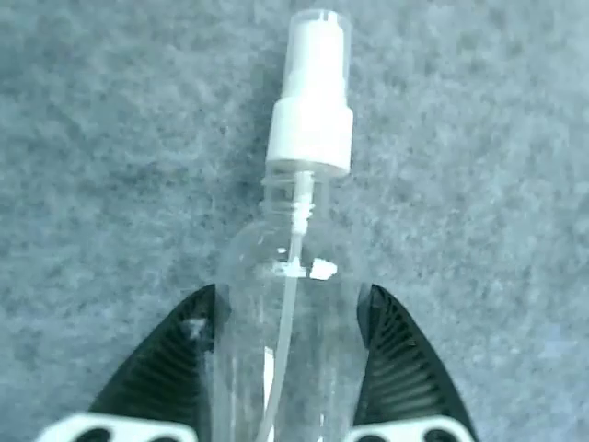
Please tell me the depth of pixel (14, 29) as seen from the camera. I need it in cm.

12.3 centimeters

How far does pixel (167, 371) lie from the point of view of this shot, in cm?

9.2 centimeters

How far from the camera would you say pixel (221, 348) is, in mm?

110 millimeters

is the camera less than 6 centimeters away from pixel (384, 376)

no

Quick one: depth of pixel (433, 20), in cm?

14.3 centimeters

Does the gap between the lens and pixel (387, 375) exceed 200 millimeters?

no

